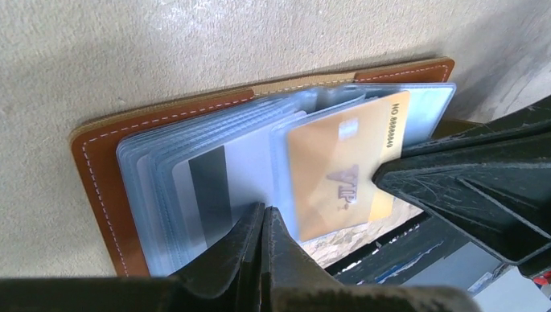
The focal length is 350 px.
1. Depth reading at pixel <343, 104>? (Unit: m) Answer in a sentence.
The camera is 0.135 meters from pixel <343, 104>.
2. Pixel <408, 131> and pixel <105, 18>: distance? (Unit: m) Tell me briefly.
Best guess: 0.133 meters.
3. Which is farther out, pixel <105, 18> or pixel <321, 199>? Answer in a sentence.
Pixel <321, 199> is further.
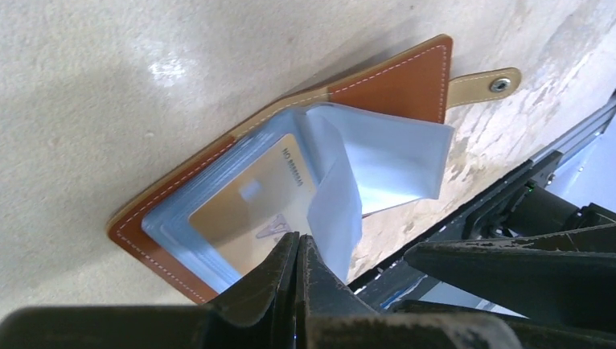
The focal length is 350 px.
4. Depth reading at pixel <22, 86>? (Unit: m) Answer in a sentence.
The camera is 0.092 meters from pixel <22, 86>.
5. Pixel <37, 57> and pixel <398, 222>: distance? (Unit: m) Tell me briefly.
Best guess: 0.243 meters.
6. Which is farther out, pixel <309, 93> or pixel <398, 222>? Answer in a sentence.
Pixel <398, 222> is further.
